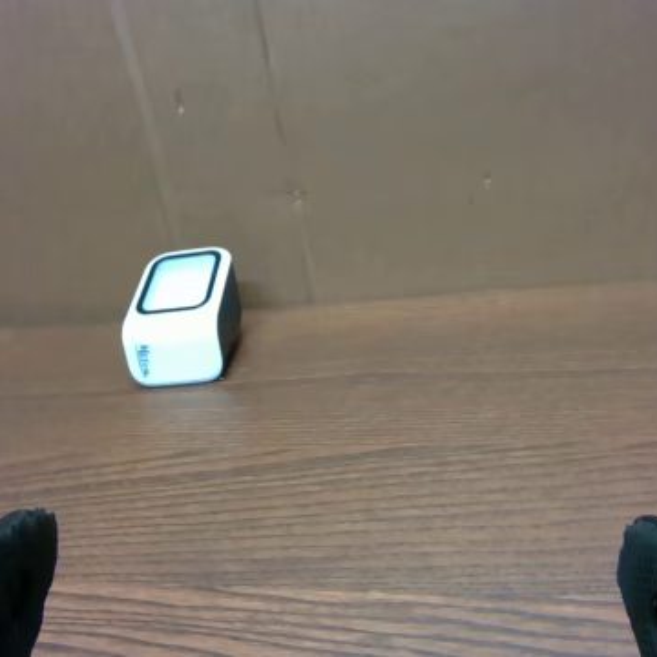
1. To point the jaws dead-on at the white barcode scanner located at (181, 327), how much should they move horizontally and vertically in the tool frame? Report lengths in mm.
left: 139 mm / down: 141 mm
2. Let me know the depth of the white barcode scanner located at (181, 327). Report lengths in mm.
approximately 508 mm
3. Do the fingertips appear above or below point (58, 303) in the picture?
below
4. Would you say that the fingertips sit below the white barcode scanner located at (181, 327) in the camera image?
yes
